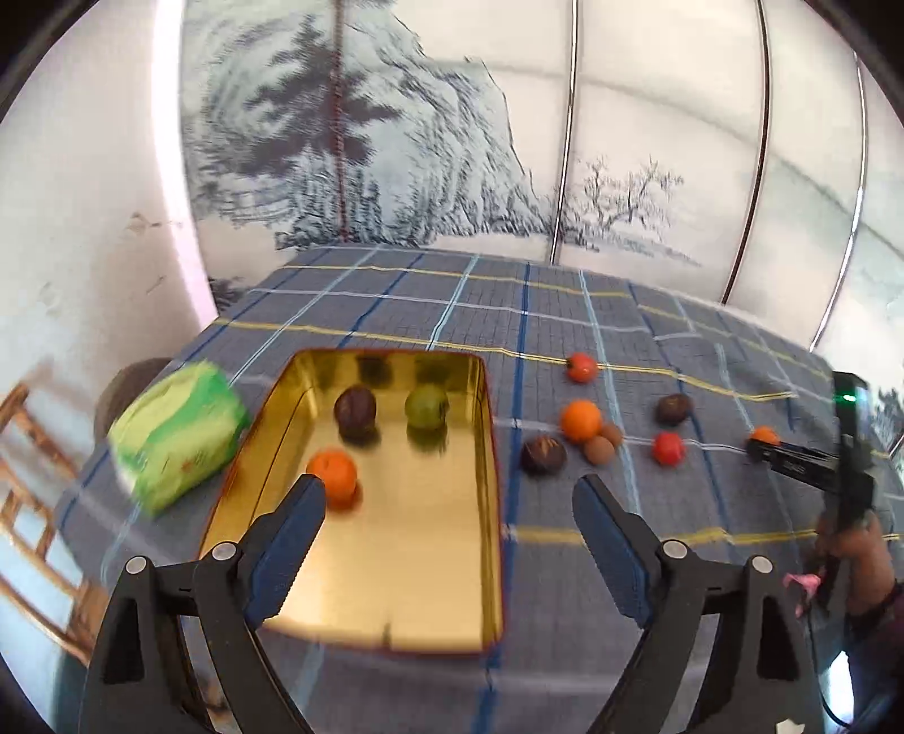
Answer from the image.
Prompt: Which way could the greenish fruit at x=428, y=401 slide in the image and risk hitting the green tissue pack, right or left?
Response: Left

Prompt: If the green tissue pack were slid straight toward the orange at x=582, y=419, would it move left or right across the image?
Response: Right

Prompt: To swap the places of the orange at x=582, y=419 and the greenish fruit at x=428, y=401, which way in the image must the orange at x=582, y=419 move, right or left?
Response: Left

